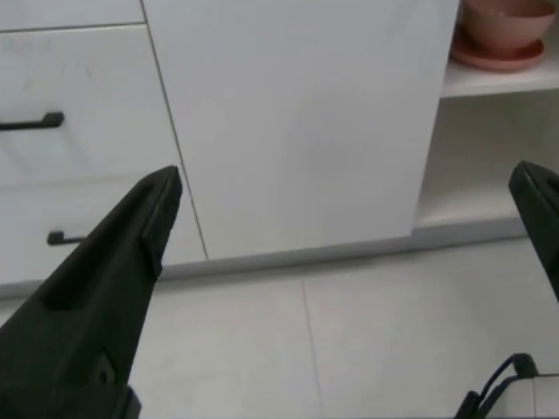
Q: Report the depth value at the pale floor tiles at column 333, row 346. I need it in m. Leave out the unit.
A: 0.772
Q: Is it the spot at column 52, row 291 or the spot at column 334, row 221 that's closer to the camera?
A: spot at column 52, row 291
Q: From the viewpoint of this shot, is the spot at column 506, row 129 under 2.4 m away? (yes/no)
A: Yes
Q: distance from camera to the spot at column 290, row 96, in m? Leave out the unit.
A: 0.596
Q: How far does the camera sit from the spot at column 5, row 53, in m? Leave out the unit.
A: 0.541
Q: What's the depth to the spot at column 285, row 401, in m? Leave out the unit.
A: 0.714
Q: Tell me the distance from the camera to the spot at column 447, row 371. I need it in m. Leave out the unit.
A: 0.725
